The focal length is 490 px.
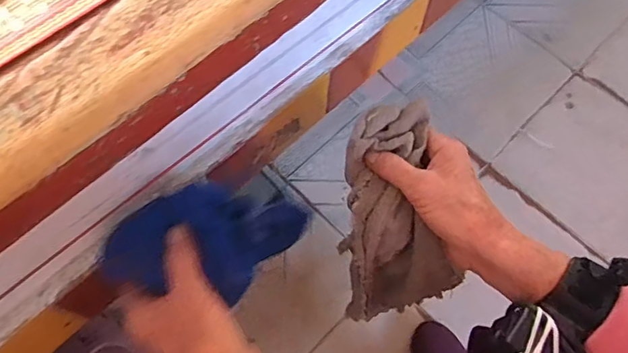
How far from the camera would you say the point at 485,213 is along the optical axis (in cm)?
35.0

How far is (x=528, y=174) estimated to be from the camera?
905mm

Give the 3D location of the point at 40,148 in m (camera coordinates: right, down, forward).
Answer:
(-0.140, -0.014, 0.253)

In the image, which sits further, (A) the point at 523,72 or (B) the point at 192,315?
(A) the point at 523,72

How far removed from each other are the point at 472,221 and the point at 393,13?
0.24m

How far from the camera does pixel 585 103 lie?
37.94 inches

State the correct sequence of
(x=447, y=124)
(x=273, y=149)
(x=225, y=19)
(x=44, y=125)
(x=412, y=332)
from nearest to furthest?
(x=44, y=125) → (x=225, y=19) → (x=273, y=149) → (x=412, y=332) → (x=447, y=124)

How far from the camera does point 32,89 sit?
0.26 meters

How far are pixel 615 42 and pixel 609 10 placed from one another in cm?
7.4

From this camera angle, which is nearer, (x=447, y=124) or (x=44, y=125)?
(x=44, y=125)

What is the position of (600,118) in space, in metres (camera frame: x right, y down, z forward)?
(0.555, -0.112, 0.956)

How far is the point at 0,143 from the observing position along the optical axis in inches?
9.87

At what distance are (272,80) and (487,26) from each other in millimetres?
767

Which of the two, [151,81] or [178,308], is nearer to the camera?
[151,81]

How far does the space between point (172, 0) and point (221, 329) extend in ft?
0.68

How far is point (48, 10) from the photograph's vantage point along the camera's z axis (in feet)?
0.94

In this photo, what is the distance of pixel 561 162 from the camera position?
0.92 meters

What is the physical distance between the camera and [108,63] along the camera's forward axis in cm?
27.1

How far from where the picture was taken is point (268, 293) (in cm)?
85.9

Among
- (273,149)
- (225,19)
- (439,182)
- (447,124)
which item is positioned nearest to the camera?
(225,19)

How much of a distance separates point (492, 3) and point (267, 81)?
806 mm

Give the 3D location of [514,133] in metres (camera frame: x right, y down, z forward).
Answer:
(0.381, -0.083, 0.937)

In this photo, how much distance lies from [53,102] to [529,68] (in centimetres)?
94.2
